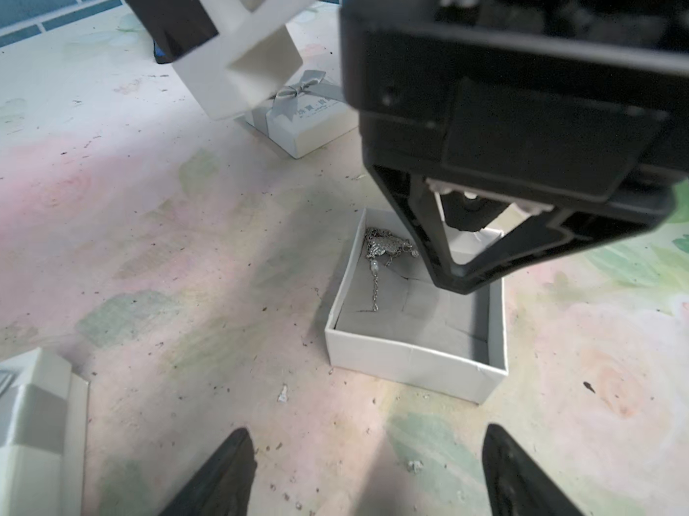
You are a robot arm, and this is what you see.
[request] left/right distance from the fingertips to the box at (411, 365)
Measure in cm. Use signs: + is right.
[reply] +2
